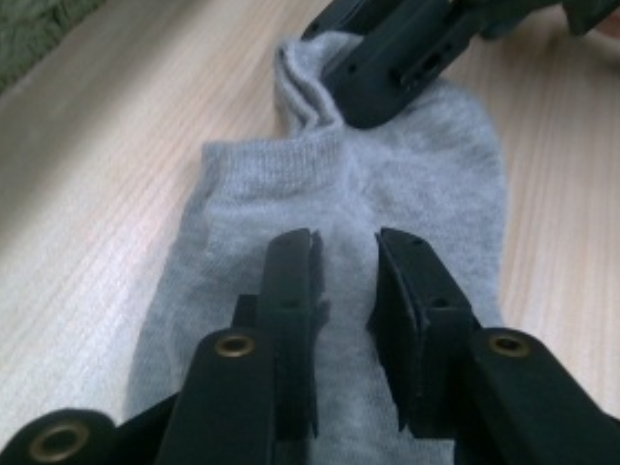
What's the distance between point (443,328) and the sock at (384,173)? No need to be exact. 6 centimeters
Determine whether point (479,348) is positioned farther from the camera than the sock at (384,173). no
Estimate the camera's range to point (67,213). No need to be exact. 11 centimeters
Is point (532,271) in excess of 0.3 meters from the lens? no
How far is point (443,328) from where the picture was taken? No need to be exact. 7 centimeters
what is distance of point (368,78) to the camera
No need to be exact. 12 centimeters
